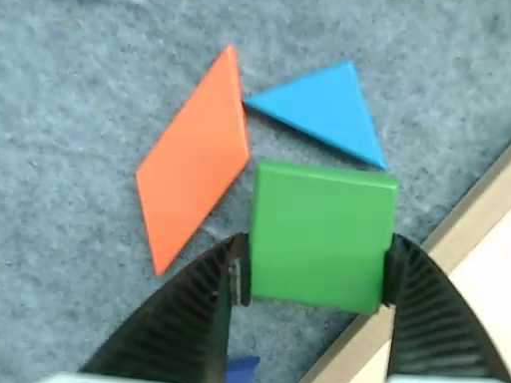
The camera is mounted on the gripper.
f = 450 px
Q1. On screen, must the green square move down or up to reach the light blue triangle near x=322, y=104?
A1. up

Q2. Hey, can you tell me if the green square is wider than 6 centimetres? (yes/no)
A2. no

